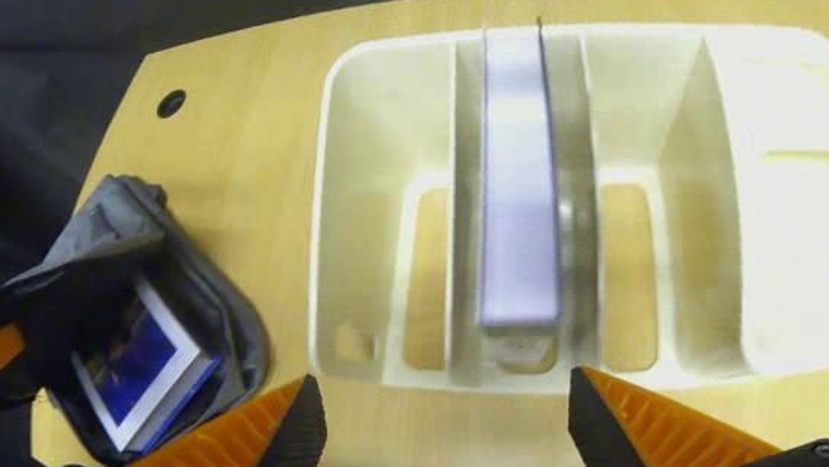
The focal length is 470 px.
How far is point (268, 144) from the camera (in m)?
0.538
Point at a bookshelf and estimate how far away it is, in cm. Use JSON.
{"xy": [792, 212], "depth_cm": 20.6}
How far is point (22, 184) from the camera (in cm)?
76.1
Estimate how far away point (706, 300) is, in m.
0.260
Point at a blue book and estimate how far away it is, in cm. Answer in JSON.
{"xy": [141, 368], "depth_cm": 36.1}
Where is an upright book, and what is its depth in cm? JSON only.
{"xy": [517, 197], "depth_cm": 17.0}
